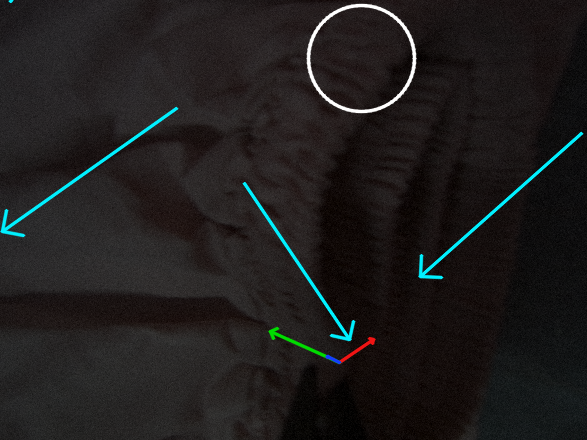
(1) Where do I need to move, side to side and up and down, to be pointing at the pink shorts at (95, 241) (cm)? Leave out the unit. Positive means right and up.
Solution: [-9.2, 2.8]
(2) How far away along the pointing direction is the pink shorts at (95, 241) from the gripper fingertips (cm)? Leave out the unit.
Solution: 4.3
